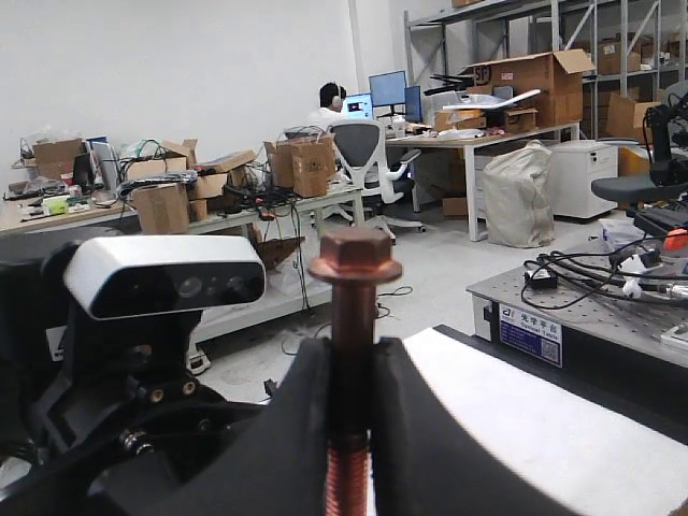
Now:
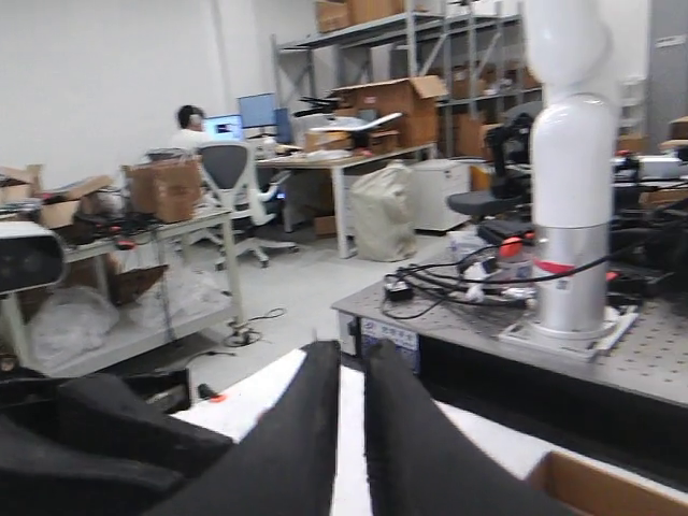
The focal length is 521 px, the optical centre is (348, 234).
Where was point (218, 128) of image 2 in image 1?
[351, 106]
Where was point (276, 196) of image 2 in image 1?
[405, 175]
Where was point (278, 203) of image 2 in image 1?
[407, 182]
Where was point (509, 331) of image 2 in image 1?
[672, 333]
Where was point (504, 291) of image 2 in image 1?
[668, 288]
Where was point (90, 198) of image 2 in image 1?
[237, 171]
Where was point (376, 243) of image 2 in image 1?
[509, 227]
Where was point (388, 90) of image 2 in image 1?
[527, 66]
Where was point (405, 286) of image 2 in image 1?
[548, 274]
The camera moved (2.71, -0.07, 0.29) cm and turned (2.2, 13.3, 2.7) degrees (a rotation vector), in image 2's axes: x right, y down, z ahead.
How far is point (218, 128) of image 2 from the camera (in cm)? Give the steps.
Match in image 1: (351, 106)
Lens distortion: small
With the camera's turn undone = (351, 106) rotated by (-2.2, -13.3, -2.7) degrees = (223, 127)
Parallax in x = 223 - 218 = 5 px, too small to triangulate
Depth by eye ≈ 494.8 cm
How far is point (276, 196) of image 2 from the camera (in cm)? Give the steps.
Match in image 1: (405, 175)
Lens distortion: small
With the camera's turn undone = (405, 175) rotated by (-2.2, -13.3, -2.7) degrees = (281, 195)
Parallax in x = 281 - 276 = 5 px, too small to triangulate
Depth by eye ≈ 448.0 cm
